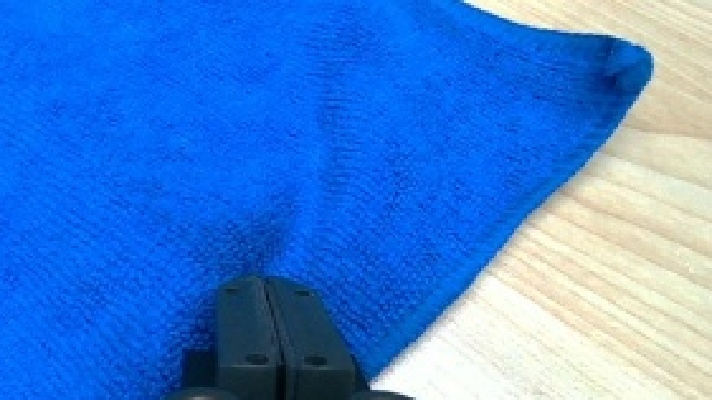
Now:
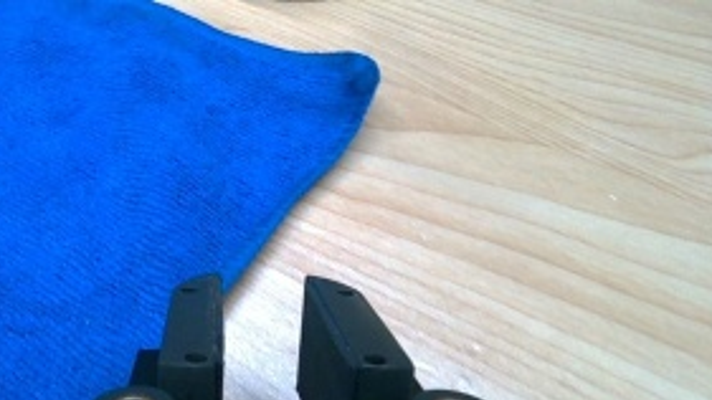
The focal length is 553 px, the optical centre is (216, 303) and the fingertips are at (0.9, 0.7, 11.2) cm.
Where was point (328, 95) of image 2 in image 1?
[567, 87]
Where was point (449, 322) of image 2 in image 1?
out of view
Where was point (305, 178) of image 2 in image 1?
[537, 188]
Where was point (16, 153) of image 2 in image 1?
[205, 109]
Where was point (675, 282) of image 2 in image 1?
out of view
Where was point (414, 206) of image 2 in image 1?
[677, 229]
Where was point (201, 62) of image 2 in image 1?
[415, 22]
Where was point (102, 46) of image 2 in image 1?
out of view
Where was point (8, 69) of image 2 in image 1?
[191, 9]
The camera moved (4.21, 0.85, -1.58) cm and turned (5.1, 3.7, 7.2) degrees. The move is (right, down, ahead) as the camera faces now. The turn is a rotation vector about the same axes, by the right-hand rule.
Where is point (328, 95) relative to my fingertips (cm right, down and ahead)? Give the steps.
Same point in image 1: (567, 87)
Lens distortion: small
Corrected for the turn = (567, 87) rotated by (-5.1, -3.7, -7.2) degrees = (484, 112)
Disparity in x = 484 - 328 = 156 px
Pixels from centre = 484 - 216 = 268 px
Depth = (focal length · move right - pixels from centre · move ahead) / disparity = (553 · 4.21 - 268 · (-1.58)) / 156 = (2328.13 - (-423.44)) / 156 = 2751.57 / 156 = 17.6 cm
Right of the camera = (x - centre x) · depth / focal length = (328 - 216) · 17.6 / 553 = 3.6 cm
Down from the camera = (y - centre y) · depth / focal length = (95 - 303) · 17.6 / 553 = -6.6 cm
From the fingertips = (right, down, depth) - fingertips = (3.6, -6.6, 17.6) - (0.9, 0.7, 11.2) = (2.7, -7.3, 6.4) cm
Between the fingers? no
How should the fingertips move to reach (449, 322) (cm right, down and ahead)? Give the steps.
Same point in image 1: out of view, so can't triangulate
Estimated depth ≈ 13.1 cm
Right of the camera = (x - centre x) · depth / focal length = (449 - 216) · 13.1 / 553 = 5.5 cm
Down from the camera = (y - centre y) · depth / focal length = (322 - 303) · 13.1 / 553 = 0.5 cm
From the fingertips = (right, down, depth) - fingertips = (5.5, 0.5, 13.1) - (0.9, 0.7, 11.2) = (4.6, -0.2, 1.9) cm
Between the fingers? no
